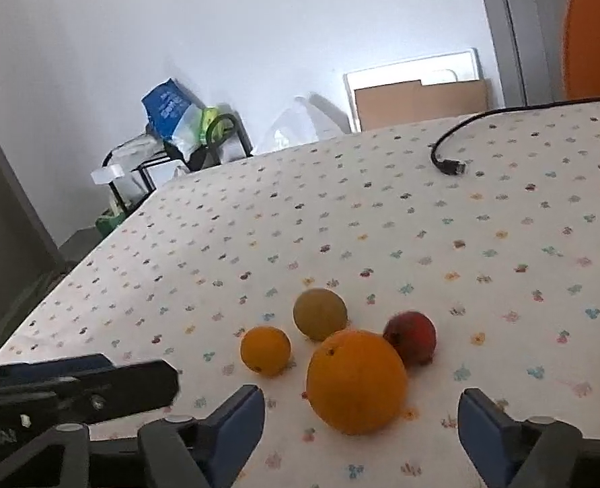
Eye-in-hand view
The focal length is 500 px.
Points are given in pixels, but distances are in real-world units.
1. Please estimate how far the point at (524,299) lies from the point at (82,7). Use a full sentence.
The distance from the point at (524,299) to the point at (82,7) is 2191 mm.
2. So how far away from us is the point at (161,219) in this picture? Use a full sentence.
The distance between the lens and the point at (161,219) is 486 mm.
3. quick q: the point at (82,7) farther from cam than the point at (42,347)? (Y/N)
Y.
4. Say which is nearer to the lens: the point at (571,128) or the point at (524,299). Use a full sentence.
Between the point at (571,128) and the point at (524,299), the lens is nearest to the point at (524,299).
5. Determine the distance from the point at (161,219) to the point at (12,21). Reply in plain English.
Straight-line distance, the point at (161,219) to the point at (12,21): 2245 mm.
